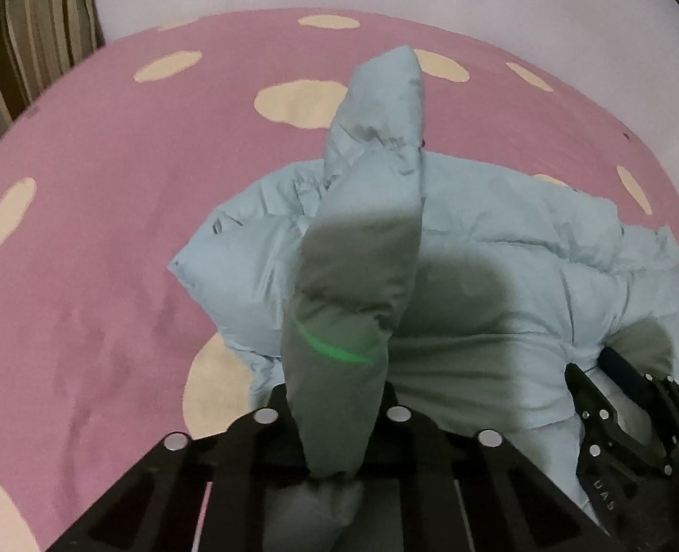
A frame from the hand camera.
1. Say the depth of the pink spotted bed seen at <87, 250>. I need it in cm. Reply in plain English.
The camera sees the pink spotted bed seen at <87, 250> at a depth of 15.0 centimeters.
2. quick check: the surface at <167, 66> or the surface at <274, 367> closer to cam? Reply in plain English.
The nearer to the camera, of the surface at <167, 66> and the surface at <274, 367>, is the surface at <274, 367>.
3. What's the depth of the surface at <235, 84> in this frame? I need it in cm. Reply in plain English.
The picture puts the surface at <235, 84> at a depth of 25.3 centimeters.
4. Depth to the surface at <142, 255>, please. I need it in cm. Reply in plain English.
The range from the camera to the surface at <142, 255> is 15.3 centimeters.
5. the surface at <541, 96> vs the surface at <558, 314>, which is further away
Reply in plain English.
Looking at the surface at <541, 96> and the surface at <558, 314>, the one further back is the surface at <541, 96>.
